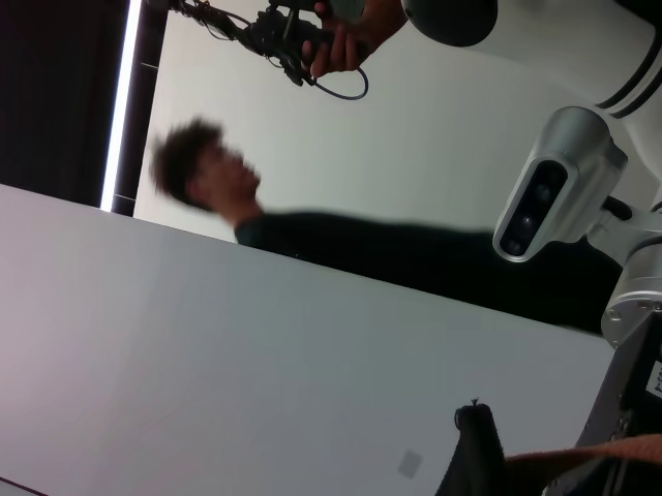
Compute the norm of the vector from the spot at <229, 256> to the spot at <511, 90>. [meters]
1.522
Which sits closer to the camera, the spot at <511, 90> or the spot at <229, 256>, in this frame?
spot at <229, 256>
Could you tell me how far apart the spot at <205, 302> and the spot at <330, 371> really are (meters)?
0.181
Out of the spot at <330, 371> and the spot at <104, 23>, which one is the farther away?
spot at <104, 23>
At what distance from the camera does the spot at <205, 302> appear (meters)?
0.796
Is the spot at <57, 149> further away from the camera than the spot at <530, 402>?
Yep
